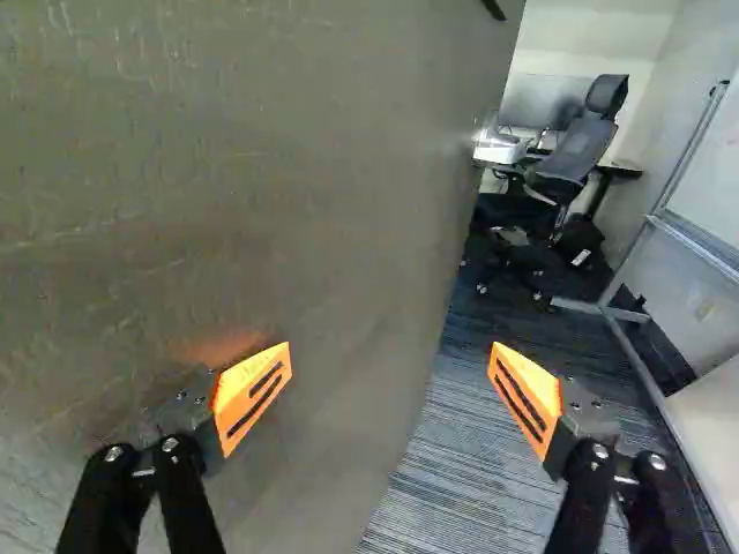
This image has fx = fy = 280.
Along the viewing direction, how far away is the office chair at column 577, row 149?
~1.6 metres

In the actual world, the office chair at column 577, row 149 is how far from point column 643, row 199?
~0.8 metres

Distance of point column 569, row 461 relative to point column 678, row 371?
~1.9 metres

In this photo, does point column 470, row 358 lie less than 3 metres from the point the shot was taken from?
yes

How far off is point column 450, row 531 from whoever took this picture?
~0.8 metres

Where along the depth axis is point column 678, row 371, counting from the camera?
~1.3 metres

